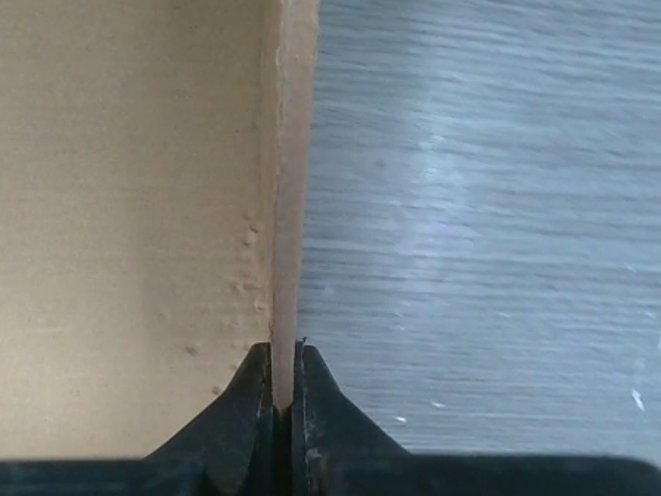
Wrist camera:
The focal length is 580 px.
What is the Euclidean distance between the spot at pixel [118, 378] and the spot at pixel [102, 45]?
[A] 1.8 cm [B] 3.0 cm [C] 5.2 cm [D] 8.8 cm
D
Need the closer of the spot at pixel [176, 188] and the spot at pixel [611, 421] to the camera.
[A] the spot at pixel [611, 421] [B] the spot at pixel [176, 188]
B
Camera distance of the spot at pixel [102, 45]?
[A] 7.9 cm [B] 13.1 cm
B
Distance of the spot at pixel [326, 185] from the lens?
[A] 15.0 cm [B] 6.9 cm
A
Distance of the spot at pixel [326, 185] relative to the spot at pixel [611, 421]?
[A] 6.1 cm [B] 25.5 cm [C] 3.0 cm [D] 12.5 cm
D
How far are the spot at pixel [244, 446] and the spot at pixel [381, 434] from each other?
2.1 cm.
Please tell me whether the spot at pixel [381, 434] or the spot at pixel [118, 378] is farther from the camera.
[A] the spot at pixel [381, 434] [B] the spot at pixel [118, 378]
B
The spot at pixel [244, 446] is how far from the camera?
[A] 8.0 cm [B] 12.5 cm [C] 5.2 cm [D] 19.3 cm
A
